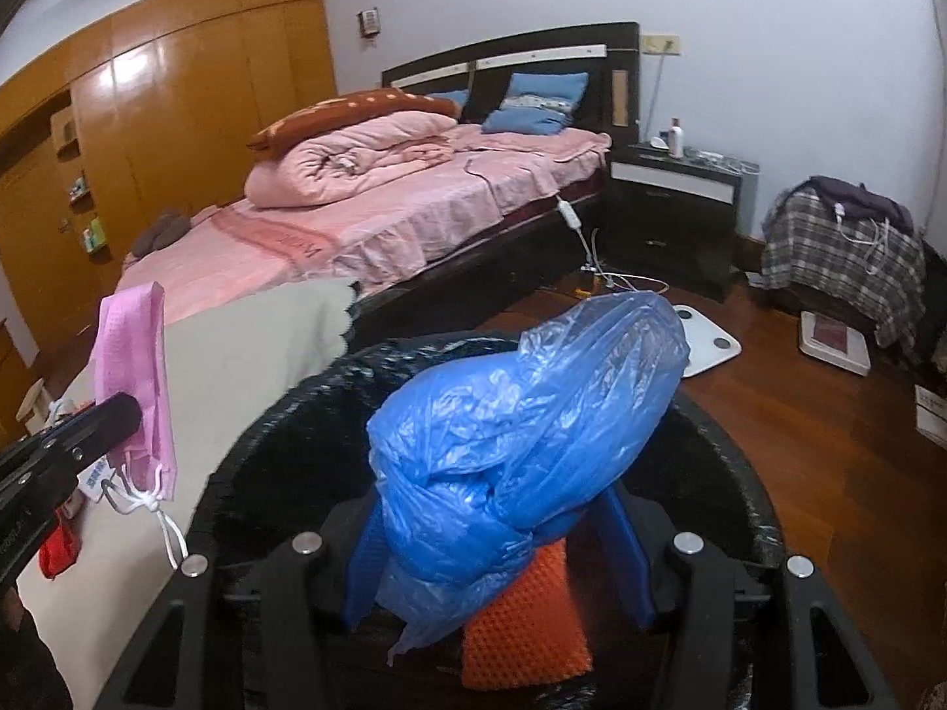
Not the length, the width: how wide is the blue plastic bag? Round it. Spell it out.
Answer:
six centimetres
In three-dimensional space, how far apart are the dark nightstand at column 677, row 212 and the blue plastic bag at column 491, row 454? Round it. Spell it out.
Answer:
one hundred thirty-seven centimetres
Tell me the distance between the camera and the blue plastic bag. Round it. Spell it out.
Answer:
nine centimetres
